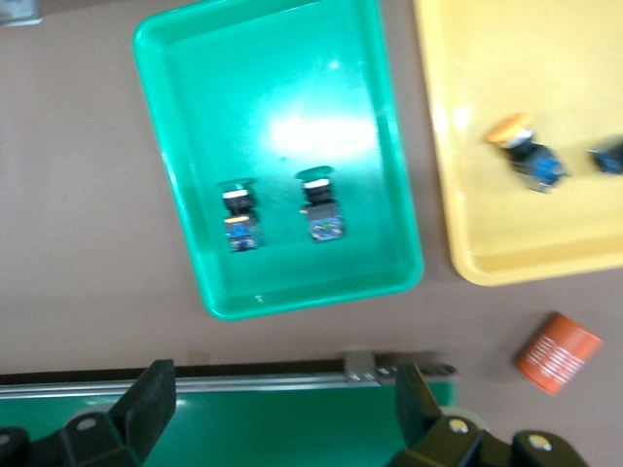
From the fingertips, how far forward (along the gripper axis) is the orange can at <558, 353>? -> 22.3 cm forward.
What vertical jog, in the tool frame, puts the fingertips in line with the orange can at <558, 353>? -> The gripper should go 9.4 cm down.
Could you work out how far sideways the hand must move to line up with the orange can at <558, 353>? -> Estimate: 27.4 cm to the right.
